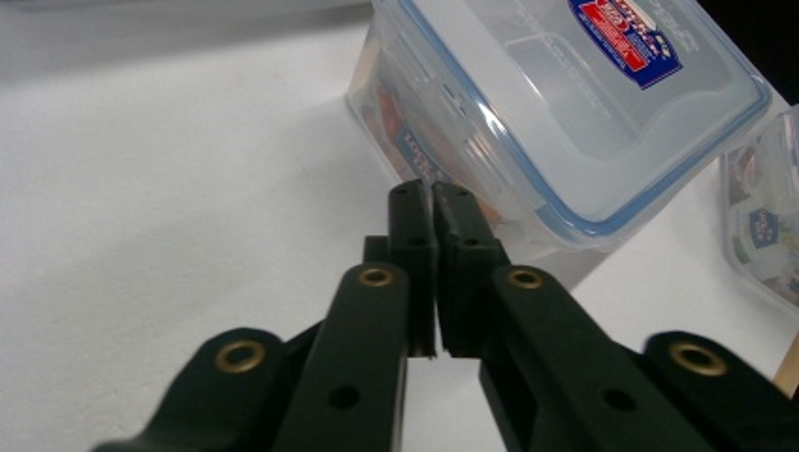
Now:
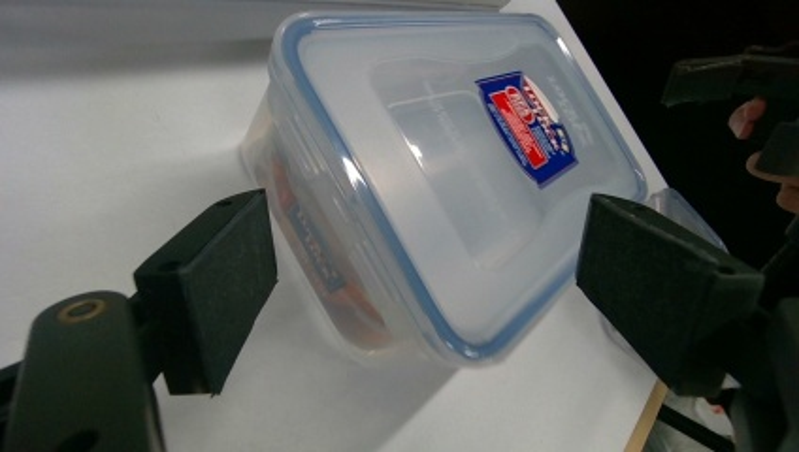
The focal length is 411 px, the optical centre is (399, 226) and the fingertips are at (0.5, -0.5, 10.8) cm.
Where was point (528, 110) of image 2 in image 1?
[621, 18]
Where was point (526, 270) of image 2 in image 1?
[639, 162]
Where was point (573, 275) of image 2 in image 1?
[692, 170]
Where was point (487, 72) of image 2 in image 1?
out of view
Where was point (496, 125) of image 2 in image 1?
[589, 32]
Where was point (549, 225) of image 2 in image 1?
[656, 124]
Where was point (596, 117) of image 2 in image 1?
[699, 25]
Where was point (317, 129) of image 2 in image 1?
[423, 41]
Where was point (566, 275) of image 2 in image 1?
[685, 167]
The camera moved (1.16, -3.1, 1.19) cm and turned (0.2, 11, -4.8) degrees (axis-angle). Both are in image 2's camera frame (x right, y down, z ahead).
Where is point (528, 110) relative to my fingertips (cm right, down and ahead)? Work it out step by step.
Match in image 1: (621, 18)
Lens distortion: small
Without the rotation = (621, 18) rotated by (-0.2, -11, 4.8) degrees = (542, 51)
Parallax in y = 51 - 110 = -59 px
Pixels from centre = 51 - 226 = -175 px
Depth = (focal length × move down - pixels from centre × move ahead) / parallax = (411 × (-3.1) - (-175) × 1.19) / (-59) = (-1274.1 - (-208.25)) / (-59) = -1065.85 / (-59) = 18.1 cm
Right of the camera = (x - centre x) × depth / focal length = (528 - 399) × 18.1 / 411 = 5.7 cm
Down from the camera = (y - centre y) × depth / focal length = (110 - 226) × 18.1 / 411 = -5.1 cm
Offset = (right, down, depth) - fingertips = (5.7, -5.1, 18.1) - (0.5, -0.5, 10.8) = (5.2, -4.6, 7.3) cm
Would the fingertips close on that exact spot? no
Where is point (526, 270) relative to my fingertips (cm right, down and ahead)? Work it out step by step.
Match in image 1: (639, 162)
Lens distortion: small
Without the rotation = (639, 162) rotated by (-0.2, -11, 4.8) degrees = (547, 184)
Parallax in y = 184 - 270 = -86 px
Pixels from centre = 184 - 226 = -42 px
Depth = (focal length × move down - pixels from centre × move ahead) / parallax = (411 × (-3.1) - (-42) × 1.19) / (-86) = (-1274.1 - (-49.98)) / (-86) = -1224.12 / (-86) = 14.2 cm
Right of the camera = (x - centre x) × depth / focal length = (526 - 399) × 14.2 / 411 = 4.4 cm
Down from the camera = (y - centre y) × depth / focal length = (270 - 226) × 14.2 / 411 = 1.5 cm
Offset = (right, down, depth) - fingertips = (4.4, 1.5, 14.2) - (0.5, -0.5, 10.8) = (3.9, 2.0, 3.4) cm
Would the fingertips close on that exact spot? no
